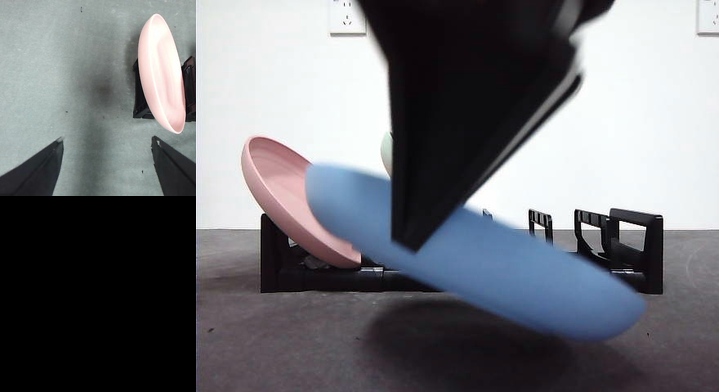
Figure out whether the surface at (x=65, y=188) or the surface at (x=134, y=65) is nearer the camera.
surface at (x=65, y=188)
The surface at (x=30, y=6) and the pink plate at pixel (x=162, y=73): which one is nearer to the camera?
pink plate at pixel (x=162, y=73)
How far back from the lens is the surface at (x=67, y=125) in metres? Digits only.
0.358
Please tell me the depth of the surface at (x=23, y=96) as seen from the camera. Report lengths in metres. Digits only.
0.368
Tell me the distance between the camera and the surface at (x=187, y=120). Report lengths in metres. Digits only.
0.379
